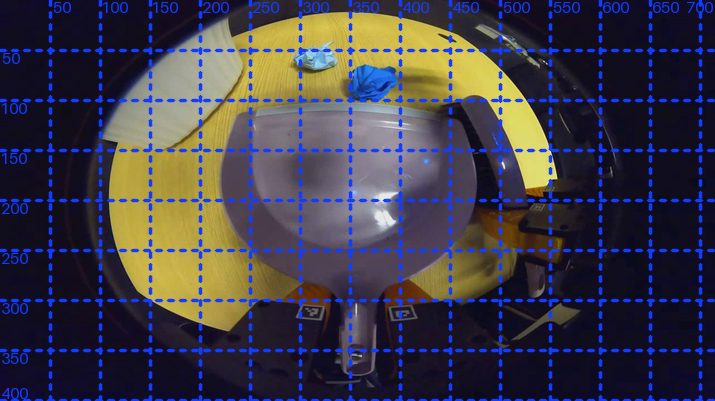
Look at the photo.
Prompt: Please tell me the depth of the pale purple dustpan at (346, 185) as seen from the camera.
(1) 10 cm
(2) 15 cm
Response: 2

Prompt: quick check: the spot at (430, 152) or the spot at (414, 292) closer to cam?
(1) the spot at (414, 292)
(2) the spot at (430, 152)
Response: 1

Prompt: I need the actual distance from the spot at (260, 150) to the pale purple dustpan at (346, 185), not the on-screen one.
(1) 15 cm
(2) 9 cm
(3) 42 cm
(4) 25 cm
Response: 2

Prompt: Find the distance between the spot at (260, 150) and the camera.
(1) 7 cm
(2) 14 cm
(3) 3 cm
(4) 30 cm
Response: 2

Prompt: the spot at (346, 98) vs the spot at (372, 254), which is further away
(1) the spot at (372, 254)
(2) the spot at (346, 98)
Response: 2

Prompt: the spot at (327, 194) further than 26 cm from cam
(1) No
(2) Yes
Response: 1

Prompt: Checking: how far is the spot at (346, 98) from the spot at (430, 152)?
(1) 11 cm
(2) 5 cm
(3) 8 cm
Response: 1

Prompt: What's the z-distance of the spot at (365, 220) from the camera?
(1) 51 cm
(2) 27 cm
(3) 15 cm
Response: 3

